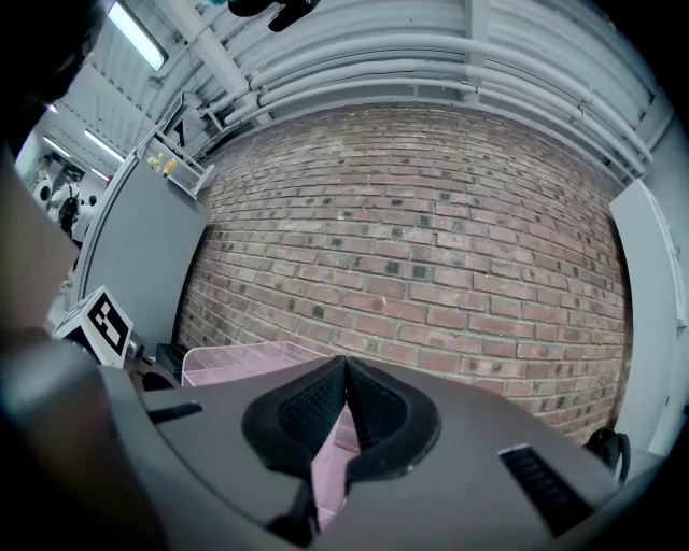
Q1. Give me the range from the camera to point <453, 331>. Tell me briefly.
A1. That's 38.1 centimeters.

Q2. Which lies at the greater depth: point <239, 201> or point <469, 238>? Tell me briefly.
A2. My answer is point <239, 201>.

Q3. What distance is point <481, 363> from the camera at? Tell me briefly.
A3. 33.4 centimeters or so.

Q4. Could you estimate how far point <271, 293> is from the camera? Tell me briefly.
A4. The depth is 56.0 centimeters.

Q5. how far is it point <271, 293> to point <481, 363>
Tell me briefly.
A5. Looks like 70.2 centimeters.

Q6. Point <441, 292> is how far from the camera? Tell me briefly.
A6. The depth is 41.7 centimeters.

